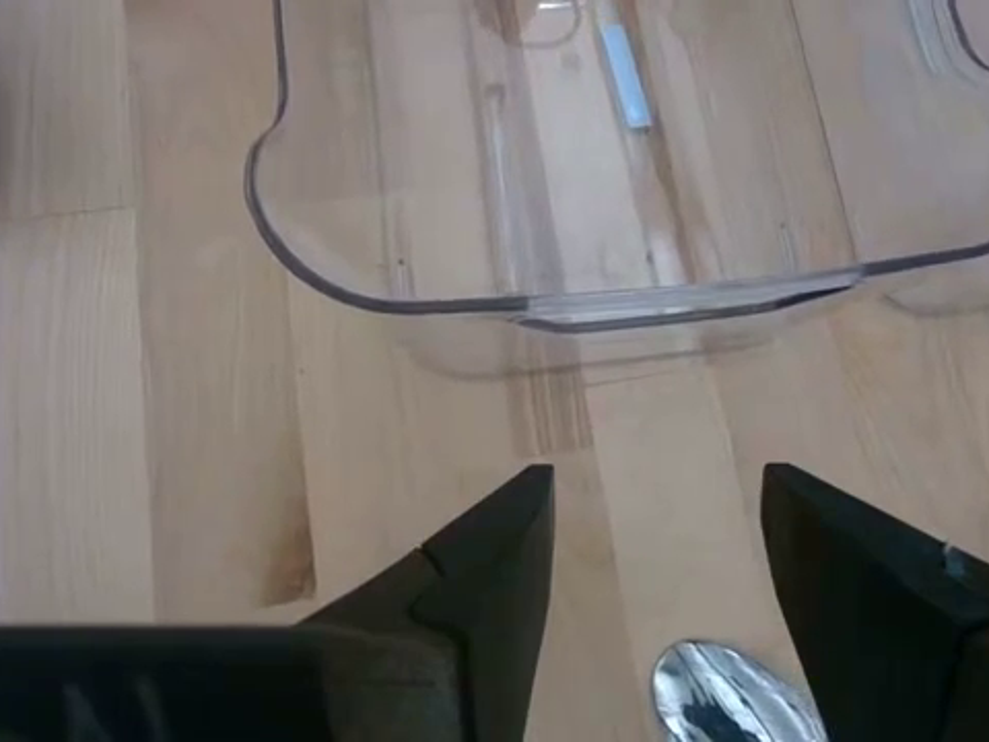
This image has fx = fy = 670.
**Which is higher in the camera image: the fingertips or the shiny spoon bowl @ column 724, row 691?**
the fingertips

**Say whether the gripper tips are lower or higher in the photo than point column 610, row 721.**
higher

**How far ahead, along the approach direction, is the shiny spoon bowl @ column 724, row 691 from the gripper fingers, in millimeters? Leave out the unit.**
66

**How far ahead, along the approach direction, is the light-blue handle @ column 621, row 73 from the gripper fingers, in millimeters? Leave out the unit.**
182

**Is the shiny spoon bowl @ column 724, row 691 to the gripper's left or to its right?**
right

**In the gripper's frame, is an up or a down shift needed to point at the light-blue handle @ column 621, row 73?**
up

